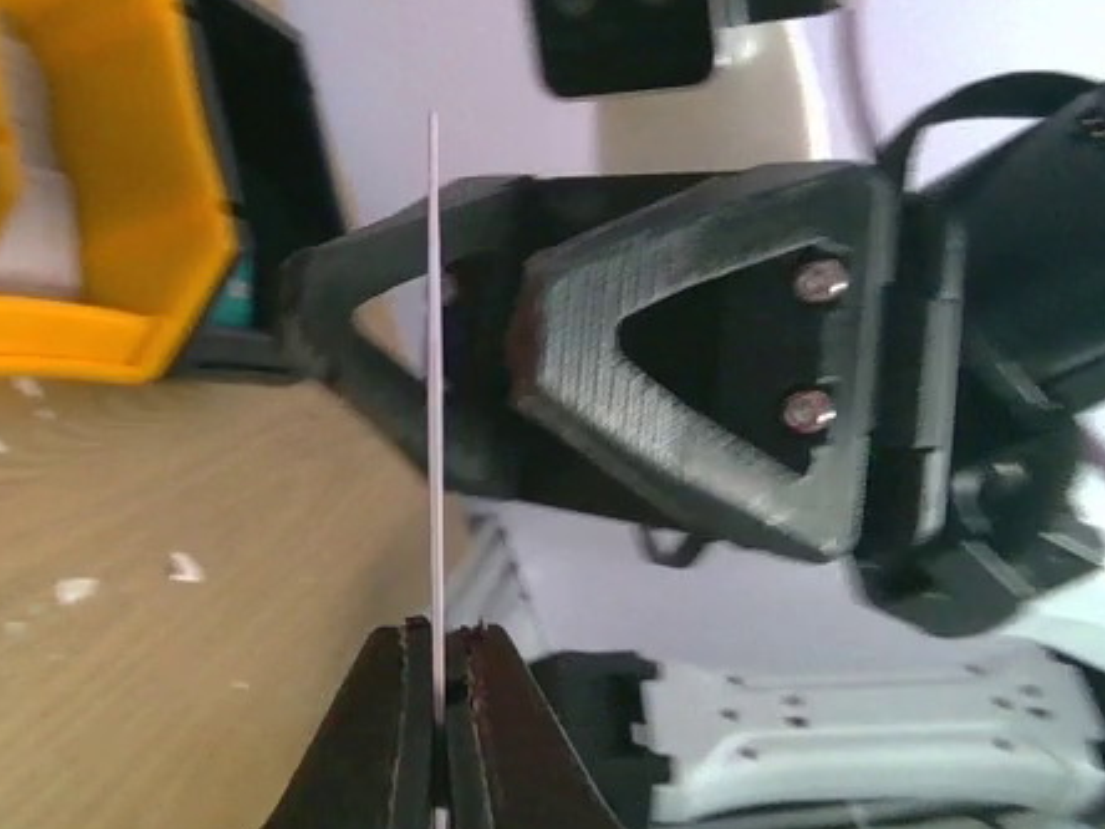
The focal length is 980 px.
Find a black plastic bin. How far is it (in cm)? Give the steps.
Location: (252, 65)
Endpoints: (257, 6), (257, 379)
Size in pixels = 379 - 6 = 373 px
Physical size ~ 18.0 cm
Depth = focal length * physical size / size in pixels = 980 * 18.0 / 373 = 47.3 cm
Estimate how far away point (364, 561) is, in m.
0.578
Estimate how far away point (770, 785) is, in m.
0.430
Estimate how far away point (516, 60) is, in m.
0.718
